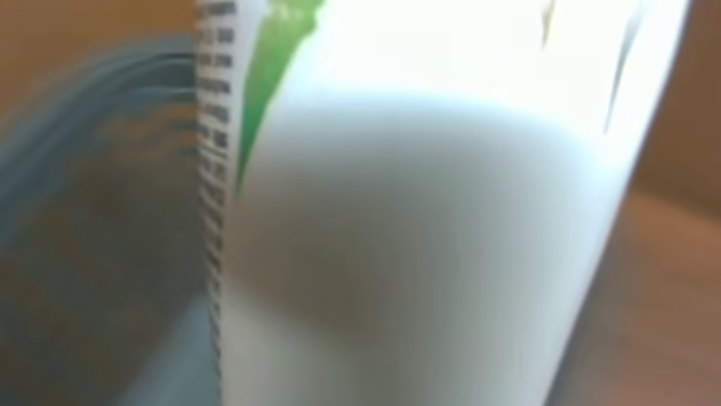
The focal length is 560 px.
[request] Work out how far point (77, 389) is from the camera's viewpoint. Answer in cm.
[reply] 40.1
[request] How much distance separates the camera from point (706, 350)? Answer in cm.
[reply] 51.3
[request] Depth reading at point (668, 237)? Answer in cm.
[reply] 58.5
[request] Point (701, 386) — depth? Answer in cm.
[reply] 49.3
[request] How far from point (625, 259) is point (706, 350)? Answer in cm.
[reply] 10.6
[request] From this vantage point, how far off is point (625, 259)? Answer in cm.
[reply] 56.8
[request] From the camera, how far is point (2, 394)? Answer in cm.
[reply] 35.7
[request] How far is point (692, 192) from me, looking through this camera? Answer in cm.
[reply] 59.9
